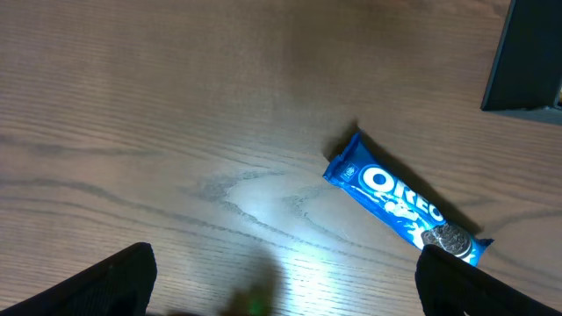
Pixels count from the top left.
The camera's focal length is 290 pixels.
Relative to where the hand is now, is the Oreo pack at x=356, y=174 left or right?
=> right
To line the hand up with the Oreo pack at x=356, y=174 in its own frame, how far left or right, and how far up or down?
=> 2.7in to the right / 2.3in down
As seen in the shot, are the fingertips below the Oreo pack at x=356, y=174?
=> yes
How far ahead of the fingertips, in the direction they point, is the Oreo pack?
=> 6.4in
